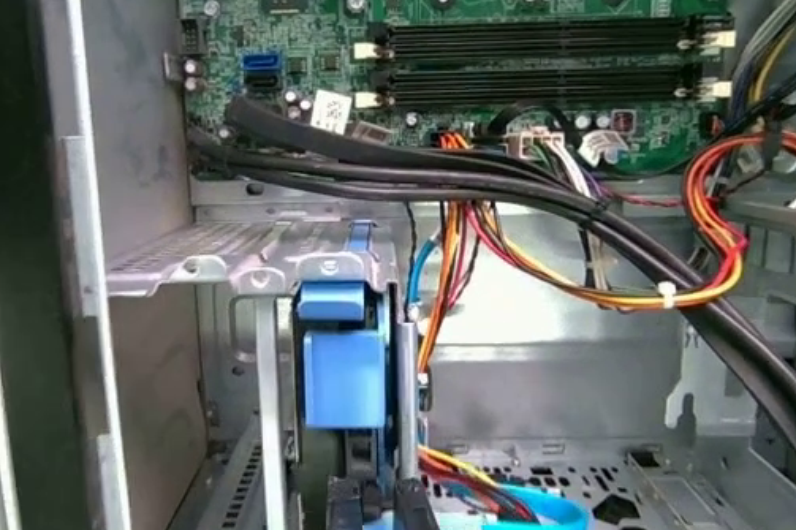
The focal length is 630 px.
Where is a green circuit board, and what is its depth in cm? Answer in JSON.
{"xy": [304, 24], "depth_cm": 28.5}
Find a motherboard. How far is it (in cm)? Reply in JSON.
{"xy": [393, 5], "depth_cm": 28.0}
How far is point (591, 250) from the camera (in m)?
0.246
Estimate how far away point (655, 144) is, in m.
0.285
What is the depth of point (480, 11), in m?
0.280
